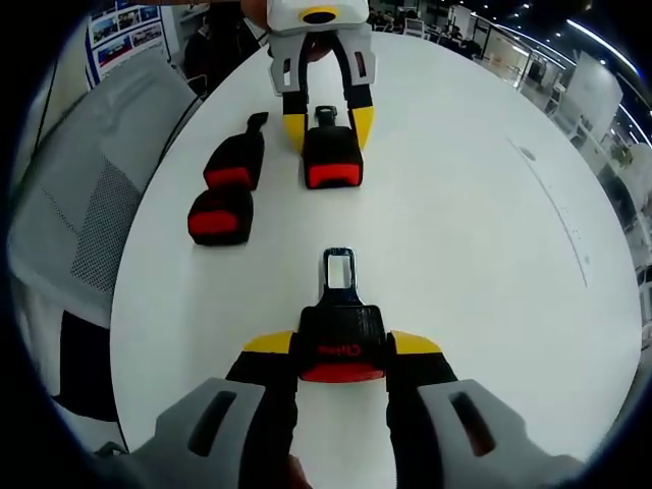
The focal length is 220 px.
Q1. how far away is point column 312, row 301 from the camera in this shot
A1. 14.8 cm

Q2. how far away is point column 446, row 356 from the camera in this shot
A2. 12.8 cm

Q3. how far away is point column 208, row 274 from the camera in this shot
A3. 15.5 cm

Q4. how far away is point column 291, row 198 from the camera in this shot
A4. 19.4 cm

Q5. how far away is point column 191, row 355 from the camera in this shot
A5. 12.2 cm

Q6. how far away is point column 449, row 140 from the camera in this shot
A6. 25.4 cm

